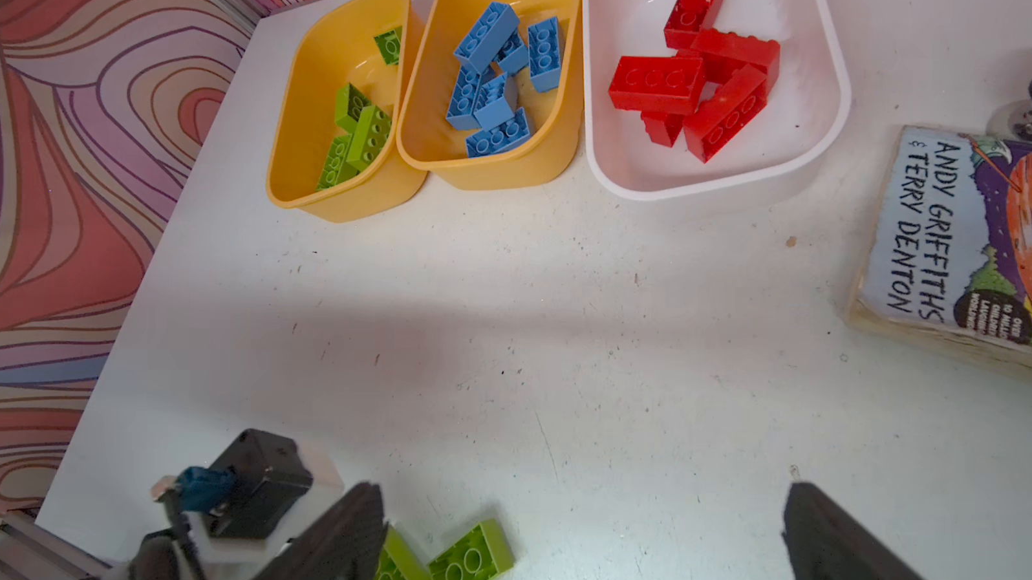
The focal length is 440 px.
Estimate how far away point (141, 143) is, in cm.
63.3
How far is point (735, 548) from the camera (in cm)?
25.2
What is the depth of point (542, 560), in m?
0.288
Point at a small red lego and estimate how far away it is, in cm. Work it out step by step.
Location: (656, 85)
Endpoints: (610, 85), (703, 85)
Apparent span = 703 - 610 = 93 px
Actual span ≈ 6.9 cm
Distance from the camera = focal length * actual span / apparent span = 440 * 6.9 / 93 = 32.6 cm
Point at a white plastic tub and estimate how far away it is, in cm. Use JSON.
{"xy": [630, 17], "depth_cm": 40.9}
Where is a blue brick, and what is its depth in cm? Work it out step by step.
Location: (493, 30)
Endpoints: (466, 65), (510, 7)
Apparent span = sqrt((510 - 466)^2 + (65 - 7)^2) = 73 px
Actual span ≈ 6.7 cm
Distance from the camera = focal length * actual span / apparent span = 440 * 6.7 / 73 = 40.4 cm
